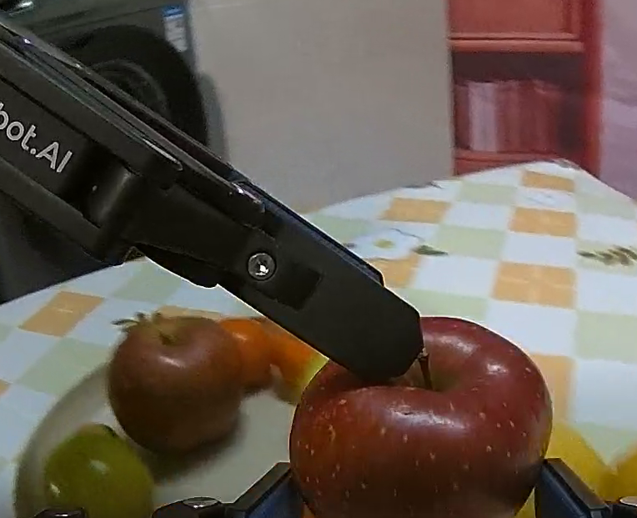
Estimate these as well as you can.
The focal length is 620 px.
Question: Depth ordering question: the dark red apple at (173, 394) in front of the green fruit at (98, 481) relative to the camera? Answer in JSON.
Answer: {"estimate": false}

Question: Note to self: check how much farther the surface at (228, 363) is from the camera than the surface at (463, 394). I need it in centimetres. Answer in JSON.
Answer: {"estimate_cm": 15.1}

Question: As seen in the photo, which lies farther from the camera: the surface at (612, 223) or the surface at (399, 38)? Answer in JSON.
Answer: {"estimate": "surface at (399, 38)"}

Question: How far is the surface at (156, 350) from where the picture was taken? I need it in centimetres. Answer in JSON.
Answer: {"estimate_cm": 26.2}

